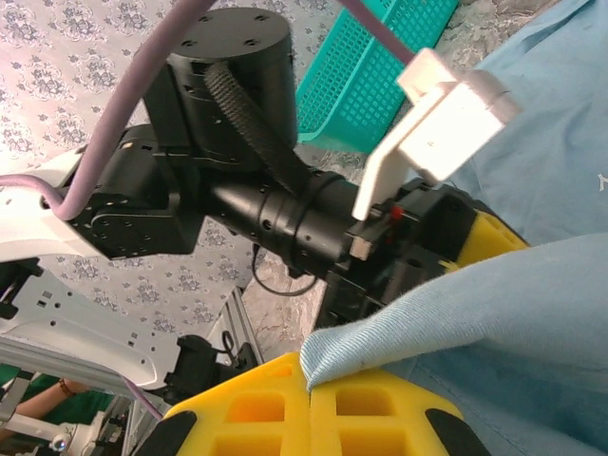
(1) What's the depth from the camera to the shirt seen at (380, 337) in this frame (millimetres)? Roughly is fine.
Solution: Around 75 millimetres.
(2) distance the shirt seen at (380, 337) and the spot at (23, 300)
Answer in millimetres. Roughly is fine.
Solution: Around 405 millimetres.
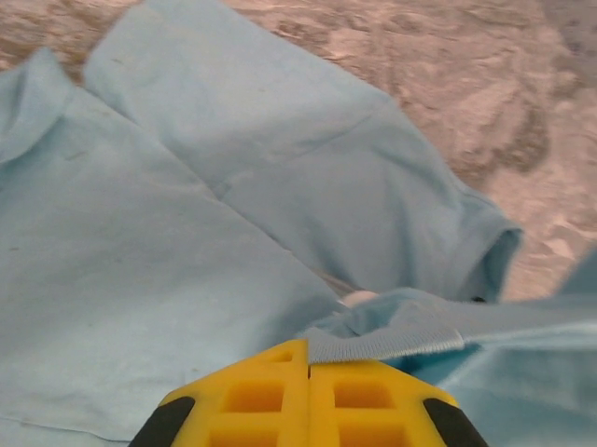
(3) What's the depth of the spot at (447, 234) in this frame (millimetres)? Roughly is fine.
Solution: Around 311 millimetres.
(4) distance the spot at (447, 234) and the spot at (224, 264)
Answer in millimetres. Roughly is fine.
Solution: Around 195 millimetres.
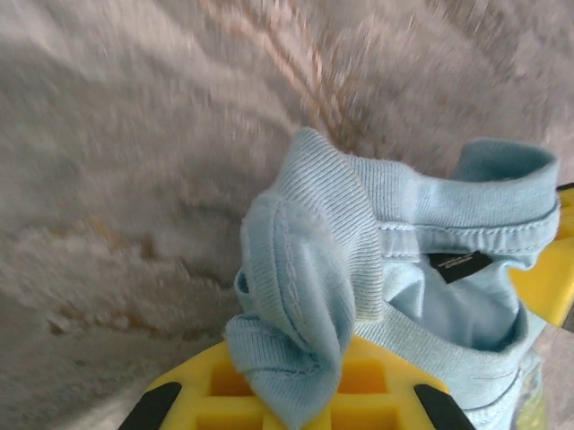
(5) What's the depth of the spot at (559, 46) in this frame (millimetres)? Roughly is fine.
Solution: Around 281 millimetres.
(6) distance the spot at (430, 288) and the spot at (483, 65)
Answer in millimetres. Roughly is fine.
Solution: Around 154 millimetres.
